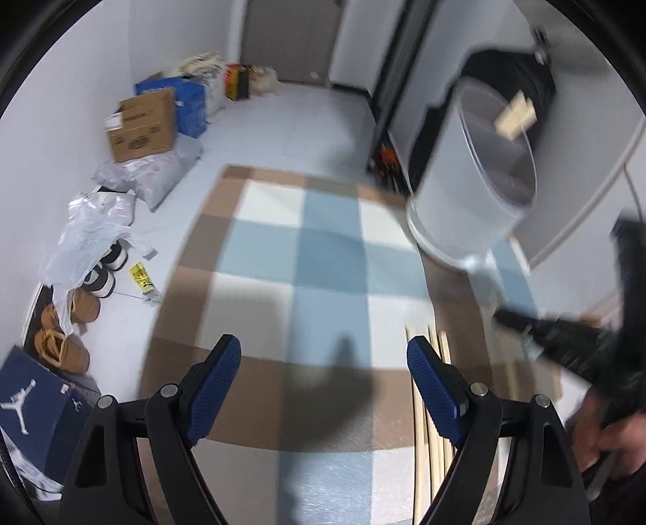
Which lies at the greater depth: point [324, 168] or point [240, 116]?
Point [240, 116].
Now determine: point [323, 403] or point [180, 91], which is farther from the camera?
Point [180, 91].
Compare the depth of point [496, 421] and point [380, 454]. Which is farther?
Point [380, 454].
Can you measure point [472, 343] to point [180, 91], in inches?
49.5 inches.
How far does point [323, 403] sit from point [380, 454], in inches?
2.2 inches.
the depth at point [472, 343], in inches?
7.8 inches.
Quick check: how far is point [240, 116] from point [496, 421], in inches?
62.8 inches.
